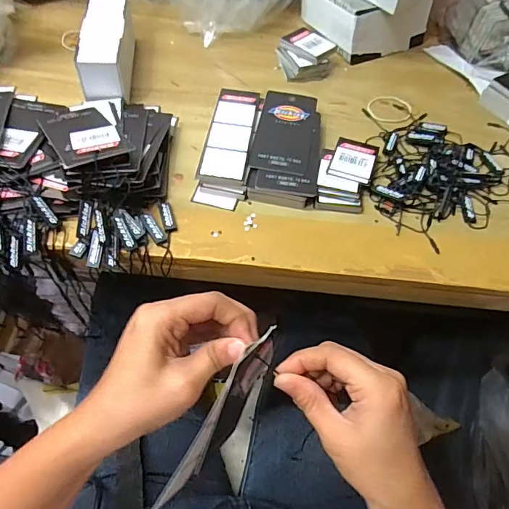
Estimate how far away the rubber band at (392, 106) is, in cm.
42.2
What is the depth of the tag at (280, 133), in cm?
37.6
